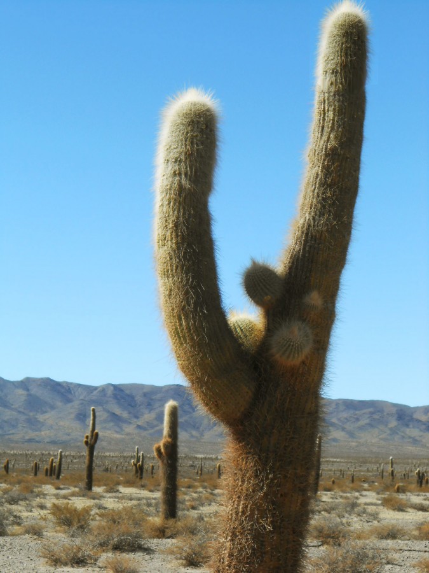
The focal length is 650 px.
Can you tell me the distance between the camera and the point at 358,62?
5.95 m

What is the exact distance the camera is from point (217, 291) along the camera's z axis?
543 centimetres

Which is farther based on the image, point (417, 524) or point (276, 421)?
point (417, 524)

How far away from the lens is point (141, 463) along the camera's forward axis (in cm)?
3950

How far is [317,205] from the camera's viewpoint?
5691 mm

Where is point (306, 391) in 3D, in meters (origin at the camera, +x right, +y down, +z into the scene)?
(0.77, 0.88, 5.38)

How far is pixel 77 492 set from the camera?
28.4m

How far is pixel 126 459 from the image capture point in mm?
72812

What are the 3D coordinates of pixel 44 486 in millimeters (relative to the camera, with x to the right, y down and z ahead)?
(-8912, 10425, 33812)

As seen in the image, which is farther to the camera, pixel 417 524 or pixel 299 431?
pixel 417 524

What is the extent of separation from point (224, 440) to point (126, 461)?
215ft

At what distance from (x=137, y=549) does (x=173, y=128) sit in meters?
11.2

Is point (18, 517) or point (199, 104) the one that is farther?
point (18, 517)

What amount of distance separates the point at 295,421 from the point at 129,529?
36.1 ft

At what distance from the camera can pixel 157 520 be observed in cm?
1709

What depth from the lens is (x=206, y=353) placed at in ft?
16.9

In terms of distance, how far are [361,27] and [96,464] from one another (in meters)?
56.8

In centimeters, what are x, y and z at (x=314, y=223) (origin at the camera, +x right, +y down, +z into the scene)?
(88, -55, 566)

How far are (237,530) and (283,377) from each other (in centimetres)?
128

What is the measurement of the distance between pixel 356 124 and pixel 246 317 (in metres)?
2.01

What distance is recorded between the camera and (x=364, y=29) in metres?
6.05
